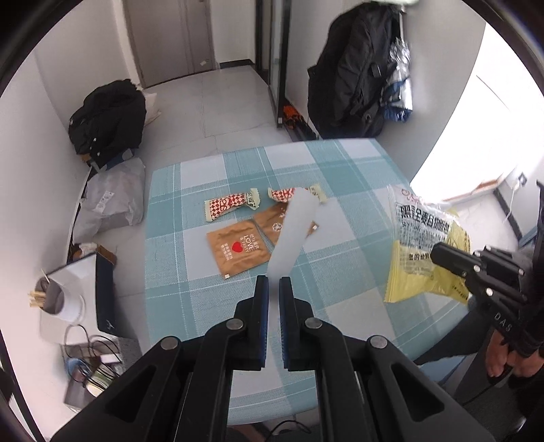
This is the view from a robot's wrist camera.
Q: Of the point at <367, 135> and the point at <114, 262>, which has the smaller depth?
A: the point at <367, 135>
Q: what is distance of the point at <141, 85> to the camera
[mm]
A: 1544 millimeters
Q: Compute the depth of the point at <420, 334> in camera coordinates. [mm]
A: 200 millimeters
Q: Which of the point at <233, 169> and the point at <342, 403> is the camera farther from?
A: the point at <233, 169>
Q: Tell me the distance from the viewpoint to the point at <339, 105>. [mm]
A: 446 millimeters
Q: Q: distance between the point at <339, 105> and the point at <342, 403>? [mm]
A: 570 millimeters
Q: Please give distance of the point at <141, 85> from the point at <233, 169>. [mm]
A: 2380 millimeters
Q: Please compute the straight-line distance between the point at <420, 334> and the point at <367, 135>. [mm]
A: 525 millimeters
